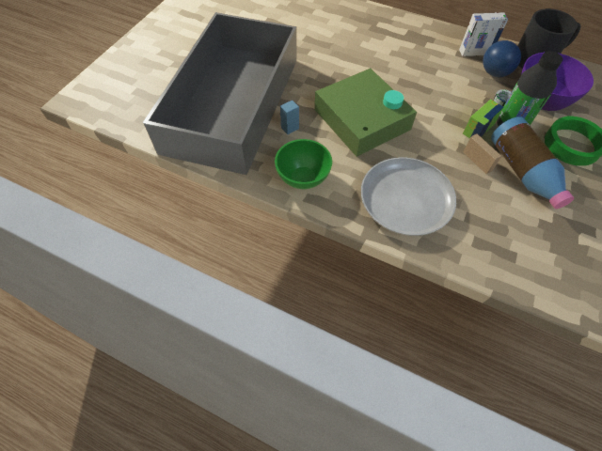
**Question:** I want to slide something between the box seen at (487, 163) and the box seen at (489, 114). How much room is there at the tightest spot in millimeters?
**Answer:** 22 mm.

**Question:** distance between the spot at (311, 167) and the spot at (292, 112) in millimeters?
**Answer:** 101 mm.

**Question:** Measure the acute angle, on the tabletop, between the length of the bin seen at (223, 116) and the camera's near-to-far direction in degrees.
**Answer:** 15 deg.

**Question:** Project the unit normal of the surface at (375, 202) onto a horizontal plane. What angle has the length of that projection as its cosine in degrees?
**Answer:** 90 deg.

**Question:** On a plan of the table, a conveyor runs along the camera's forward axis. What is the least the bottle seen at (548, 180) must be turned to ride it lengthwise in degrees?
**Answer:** 18 deg.

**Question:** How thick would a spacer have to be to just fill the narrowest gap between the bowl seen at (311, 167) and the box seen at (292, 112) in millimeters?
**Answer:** 53 mm.

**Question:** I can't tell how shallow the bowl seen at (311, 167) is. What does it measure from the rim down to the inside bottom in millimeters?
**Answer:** 41 mm.

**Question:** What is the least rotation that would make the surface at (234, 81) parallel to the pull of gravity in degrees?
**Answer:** 90 deg.

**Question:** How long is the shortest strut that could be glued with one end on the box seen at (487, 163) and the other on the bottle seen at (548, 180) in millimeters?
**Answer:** 19 mm.

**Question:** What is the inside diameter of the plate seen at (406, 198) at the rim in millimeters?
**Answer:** 146 mm.

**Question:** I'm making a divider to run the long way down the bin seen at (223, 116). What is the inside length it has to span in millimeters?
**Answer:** 296 mm.

